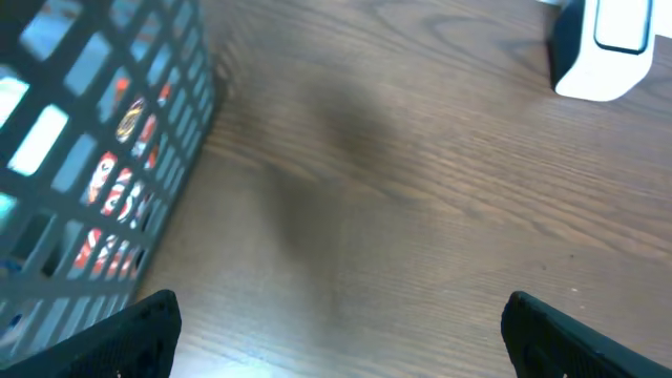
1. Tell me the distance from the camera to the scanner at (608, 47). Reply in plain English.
Somewhere near 15.3 in.
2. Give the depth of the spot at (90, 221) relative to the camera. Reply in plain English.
6.8 in.
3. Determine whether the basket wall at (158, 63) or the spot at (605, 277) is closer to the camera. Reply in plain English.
Closer: the basket wall at (158, 63)
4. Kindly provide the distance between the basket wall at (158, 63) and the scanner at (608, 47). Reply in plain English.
Looks like 18.3 in.
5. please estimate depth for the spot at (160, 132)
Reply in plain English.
It's roughly 8.7 in from the lens.
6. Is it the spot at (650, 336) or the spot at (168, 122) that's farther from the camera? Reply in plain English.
the spot at (650, 336)
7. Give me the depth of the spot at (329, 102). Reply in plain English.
About 15.3 in from the camera.
